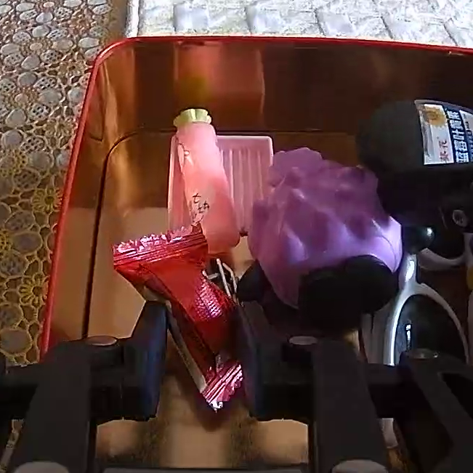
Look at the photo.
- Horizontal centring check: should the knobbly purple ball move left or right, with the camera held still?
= left
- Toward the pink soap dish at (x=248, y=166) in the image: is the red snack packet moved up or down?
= up
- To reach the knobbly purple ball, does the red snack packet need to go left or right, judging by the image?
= right
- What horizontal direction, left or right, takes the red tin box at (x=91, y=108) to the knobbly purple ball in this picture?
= right
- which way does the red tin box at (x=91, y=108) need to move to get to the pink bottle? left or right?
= right
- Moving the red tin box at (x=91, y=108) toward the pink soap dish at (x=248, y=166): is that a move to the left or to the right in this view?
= right
